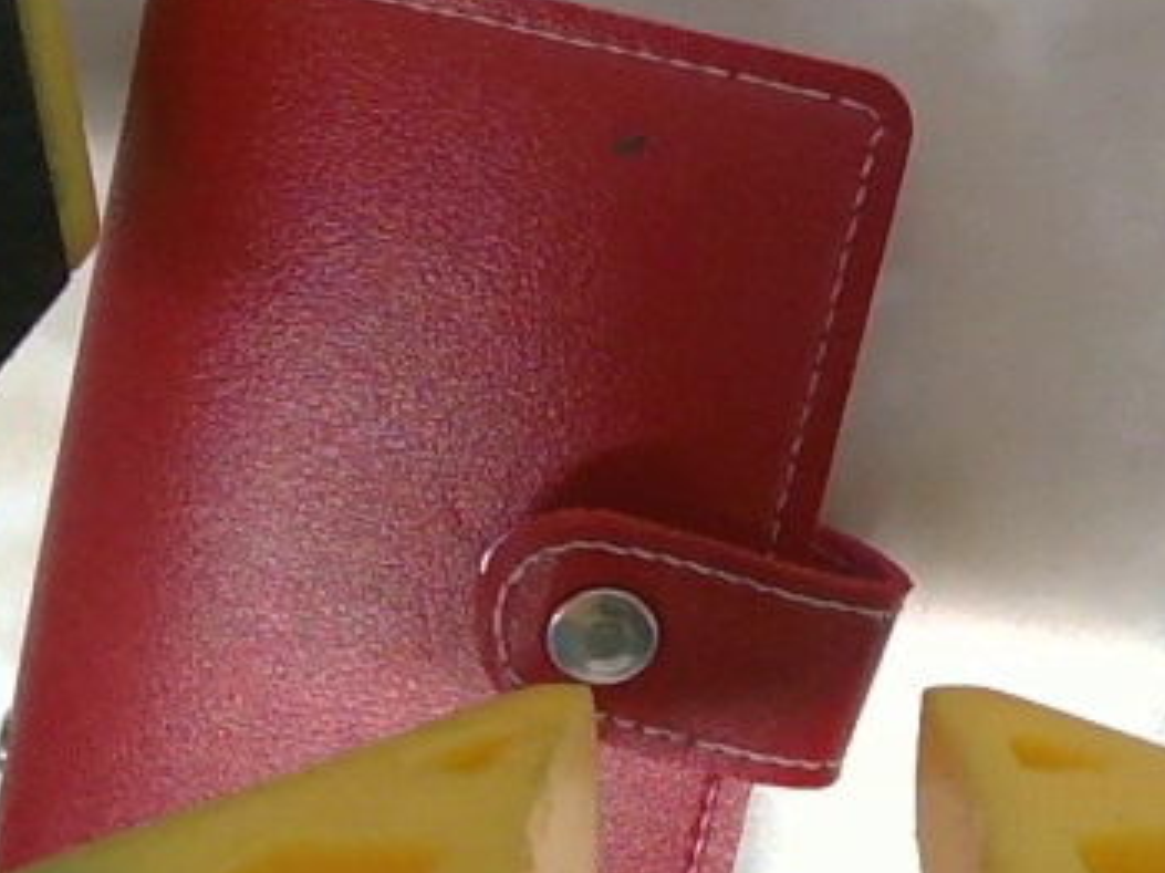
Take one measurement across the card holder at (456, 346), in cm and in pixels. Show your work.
Physical size ≈ 7.8 cm
Opposite edges: (72, 406), (908, 593)
Apparent size = √((908 - 72)² + (593 - 406)²) = 857 px
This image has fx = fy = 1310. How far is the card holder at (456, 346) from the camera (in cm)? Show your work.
Depth = focal length × physical size / apparent size = 1310 × 7.8 / 857 = 11.9 cm
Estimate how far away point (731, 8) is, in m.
0.132
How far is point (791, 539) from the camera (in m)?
0.117
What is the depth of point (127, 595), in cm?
11.9
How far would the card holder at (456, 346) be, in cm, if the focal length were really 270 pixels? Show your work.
Depth = focal length × physical size / apparent size = 270 × 7.8 / 857 = 2.5 cm
